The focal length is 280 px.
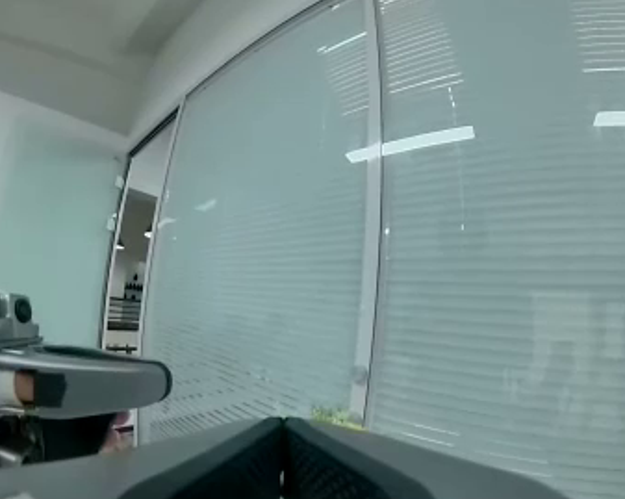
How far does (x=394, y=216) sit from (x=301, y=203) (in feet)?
0.879

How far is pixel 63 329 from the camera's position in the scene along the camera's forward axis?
59.03 inches

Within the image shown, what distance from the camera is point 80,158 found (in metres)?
1.705

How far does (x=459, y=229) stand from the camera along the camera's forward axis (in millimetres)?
503

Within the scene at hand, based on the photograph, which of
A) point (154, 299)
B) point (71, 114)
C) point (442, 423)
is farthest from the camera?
point (71, 114)

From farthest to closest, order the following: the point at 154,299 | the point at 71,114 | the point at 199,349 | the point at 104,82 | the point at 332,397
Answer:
the point at 104,82
the point at 71,114
the point at 154,299
the point at 199,349
the point at 332,397

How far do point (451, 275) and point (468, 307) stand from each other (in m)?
0.064

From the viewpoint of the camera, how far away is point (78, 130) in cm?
169.5

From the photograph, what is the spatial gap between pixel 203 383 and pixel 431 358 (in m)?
0.728

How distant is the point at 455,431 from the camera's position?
0.413 metres

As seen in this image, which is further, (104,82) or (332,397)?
(104,82)

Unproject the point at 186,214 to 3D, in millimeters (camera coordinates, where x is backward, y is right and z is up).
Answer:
(-1131, -538, 160)

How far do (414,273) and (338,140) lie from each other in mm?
404

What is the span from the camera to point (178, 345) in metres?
0.964

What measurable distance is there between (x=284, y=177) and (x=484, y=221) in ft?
1.782

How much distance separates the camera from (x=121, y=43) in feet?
6.503

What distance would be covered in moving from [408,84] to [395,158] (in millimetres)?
204

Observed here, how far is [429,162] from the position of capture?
0.564 metres

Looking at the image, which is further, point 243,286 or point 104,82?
point 104,82

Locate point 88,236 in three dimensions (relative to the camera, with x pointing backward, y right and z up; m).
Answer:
(-1.729, -1.672, 0.134)

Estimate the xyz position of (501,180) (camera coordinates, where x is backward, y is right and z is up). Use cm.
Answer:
(-47.2, 34.8, 13.1)

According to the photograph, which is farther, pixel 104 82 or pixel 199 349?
pixel 104 82

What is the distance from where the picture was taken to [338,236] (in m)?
0.659
